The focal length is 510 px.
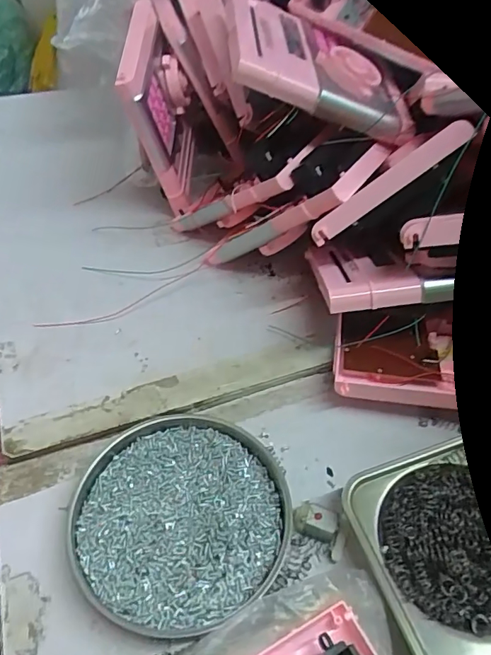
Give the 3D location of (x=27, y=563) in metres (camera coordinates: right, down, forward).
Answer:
(-0.136, 0.147, 0.316)

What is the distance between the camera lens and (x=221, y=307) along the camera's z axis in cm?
46.4

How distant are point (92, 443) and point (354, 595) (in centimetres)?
20.6

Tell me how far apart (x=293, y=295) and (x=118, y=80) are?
0.239 m

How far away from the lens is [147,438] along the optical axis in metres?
0.361

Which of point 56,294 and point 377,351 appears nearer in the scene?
point 377,351

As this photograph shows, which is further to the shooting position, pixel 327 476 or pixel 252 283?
pixel 252 283

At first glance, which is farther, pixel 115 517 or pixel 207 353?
pixel 207 353

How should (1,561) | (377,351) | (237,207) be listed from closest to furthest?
(1,561) < (377,351) < (237,207)

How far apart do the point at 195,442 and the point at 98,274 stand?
211 millimetres

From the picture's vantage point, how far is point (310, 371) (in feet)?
1.379

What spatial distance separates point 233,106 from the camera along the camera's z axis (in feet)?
1.712

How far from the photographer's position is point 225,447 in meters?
0.358

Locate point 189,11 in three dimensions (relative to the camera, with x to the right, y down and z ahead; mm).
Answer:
(-54, -307, 494)

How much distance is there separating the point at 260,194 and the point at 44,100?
44.5cm

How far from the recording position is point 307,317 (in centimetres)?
45.5

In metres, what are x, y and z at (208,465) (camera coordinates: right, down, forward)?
(-0.026, 0.095, 0.351)

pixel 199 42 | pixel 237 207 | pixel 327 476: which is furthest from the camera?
pixel 199 42

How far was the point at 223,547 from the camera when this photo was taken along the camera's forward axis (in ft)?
1.054

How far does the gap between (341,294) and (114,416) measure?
192 mm

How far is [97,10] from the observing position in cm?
46.5

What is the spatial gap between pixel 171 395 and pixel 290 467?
0.106 m

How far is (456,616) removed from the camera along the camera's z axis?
0.905 ft
